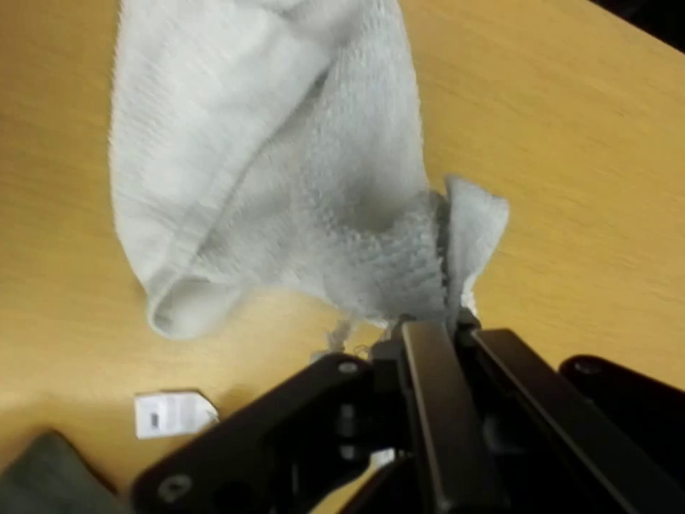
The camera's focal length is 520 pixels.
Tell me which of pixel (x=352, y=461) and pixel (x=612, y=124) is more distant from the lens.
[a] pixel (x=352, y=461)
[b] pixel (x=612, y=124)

[b]

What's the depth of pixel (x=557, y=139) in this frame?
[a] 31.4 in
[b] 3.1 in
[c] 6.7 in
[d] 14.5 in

[d]

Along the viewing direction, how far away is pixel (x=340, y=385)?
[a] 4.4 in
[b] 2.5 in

[a]

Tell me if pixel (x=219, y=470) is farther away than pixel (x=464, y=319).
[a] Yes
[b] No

[b]

